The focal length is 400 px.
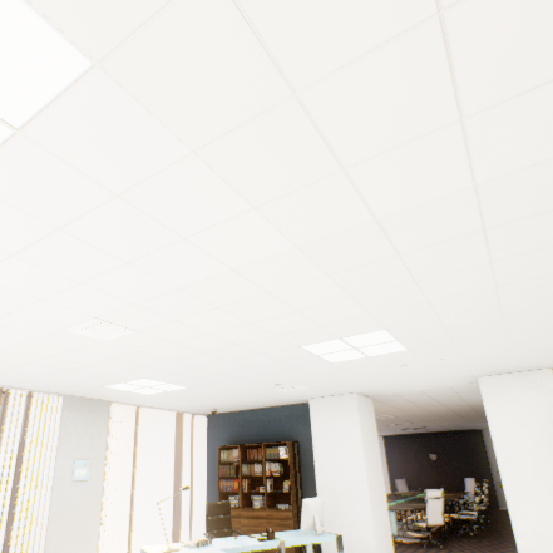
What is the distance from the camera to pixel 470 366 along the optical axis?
6002 millimetres

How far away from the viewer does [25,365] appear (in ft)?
15.4

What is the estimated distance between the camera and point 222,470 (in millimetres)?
8343

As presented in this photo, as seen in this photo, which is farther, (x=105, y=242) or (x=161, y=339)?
(x=161, y=339)

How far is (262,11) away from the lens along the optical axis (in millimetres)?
1330

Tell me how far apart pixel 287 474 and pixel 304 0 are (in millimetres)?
8291

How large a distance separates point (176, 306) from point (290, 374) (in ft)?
9.89

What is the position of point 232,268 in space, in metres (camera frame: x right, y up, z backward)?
(-0.32, 0.04, -2.80)

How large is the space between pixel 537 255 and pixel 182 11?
2.70 meters

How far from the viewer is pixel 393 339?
4534mm

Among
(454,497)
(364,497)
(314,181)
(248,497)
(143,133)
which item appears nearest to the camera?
(143,133)

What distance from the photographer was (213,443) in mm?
9135

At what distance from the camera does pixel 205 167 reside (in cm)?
190

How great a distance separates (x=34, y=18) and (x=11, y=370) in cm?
497

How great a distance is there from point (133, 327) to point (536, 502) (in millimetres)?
6128

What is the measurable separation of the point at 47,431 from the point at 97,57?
22.6ft

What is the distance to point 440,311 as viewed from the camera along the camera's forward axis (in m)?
3.83

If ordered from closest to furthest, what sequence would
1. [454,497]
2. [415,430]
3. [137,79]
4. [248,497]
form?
1. [137,79]
2. [248,497]
3. [454,497]
4. [415,430]

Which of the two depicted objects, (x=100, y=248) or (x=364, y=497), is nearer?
(x=100, y=248)

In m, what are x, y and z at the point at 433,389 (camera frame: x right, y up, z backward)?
(2.89, -2.16, -7.61)

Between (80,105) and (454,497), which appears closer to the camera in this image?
(80,105)

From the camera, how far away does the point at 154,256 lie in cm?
257

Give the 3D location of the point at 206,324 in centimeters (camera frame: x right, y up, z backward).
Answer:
(-68, -47, -375)
